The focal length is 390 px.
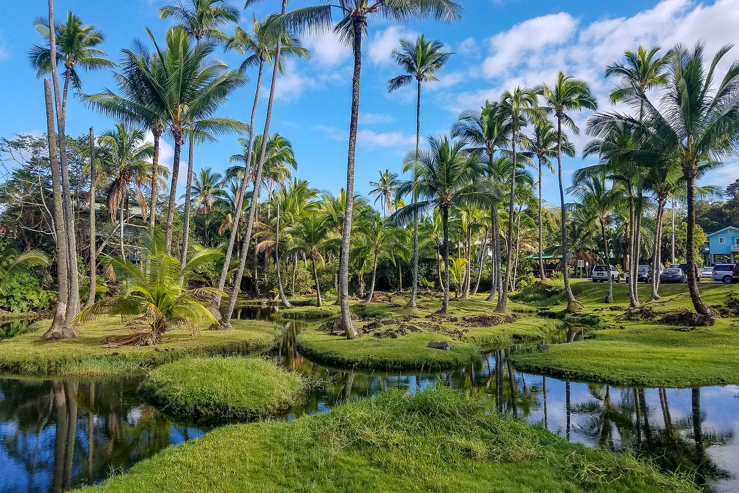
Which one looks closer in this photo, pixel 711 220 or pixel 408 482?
pixel 408 482

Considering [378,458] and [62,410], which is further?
[62,410]

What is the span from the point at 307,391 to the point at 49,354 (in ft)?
29.0

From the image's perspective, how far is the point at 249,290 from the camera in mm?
43938

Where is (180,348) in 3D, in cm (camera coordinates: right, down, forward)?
(-678, 368, 1419)

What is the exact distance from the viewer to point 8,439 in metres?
7.59

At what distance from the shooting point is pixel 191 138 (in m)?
19.9

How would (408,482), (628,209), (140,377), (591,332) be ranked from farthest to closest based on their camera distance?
1. (628,209)
2. (591,332)
3. (140,377)
4. (408,482)

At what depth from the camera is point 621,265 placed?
174 feet

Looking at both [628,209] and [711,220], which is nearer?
[628,209]

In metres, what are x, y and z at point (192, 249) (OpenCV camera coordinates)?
(-12.31, 0.20, 27.47)

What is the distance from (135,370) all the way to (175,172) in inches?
364

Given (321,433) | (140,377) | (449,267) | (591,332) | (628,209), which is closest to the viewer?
(321,433)

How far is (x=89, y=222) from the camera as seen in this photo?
1160 inches

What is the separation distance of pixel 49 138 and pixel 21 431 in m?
11.3

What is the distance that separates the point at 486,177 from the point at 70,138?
2930 cm

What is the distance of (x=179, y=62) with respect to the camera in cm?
1712

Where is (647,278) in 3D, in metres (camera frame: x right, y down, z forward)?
(25.04, 2.84, 35.56)

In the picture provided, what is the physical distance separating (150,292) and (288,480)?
1127 cm

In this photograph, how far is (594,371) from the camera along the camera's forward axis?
12.0 metres

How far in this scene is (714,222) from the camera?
59.9 meters

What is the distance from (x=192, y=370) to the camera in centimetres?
1041

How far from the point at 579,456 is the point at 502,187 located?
2275cm
